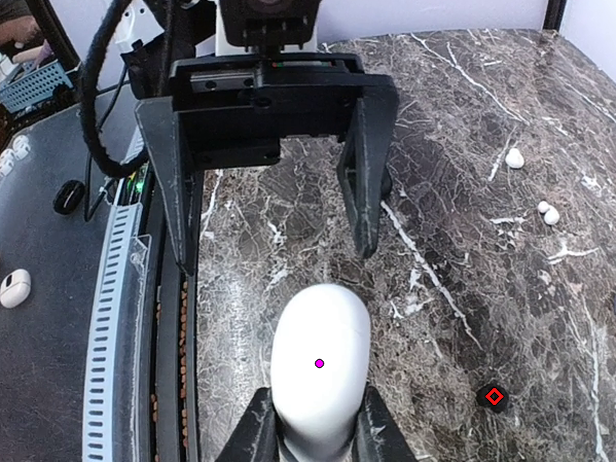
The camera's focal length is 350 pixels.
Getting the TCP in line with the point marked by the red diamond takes 6 inches right and 5 inches down.
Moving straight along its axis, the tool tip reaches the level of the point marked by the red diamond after 3 inches.
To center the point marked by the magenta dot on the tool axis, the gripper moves 0 inches right and 1 inch up.
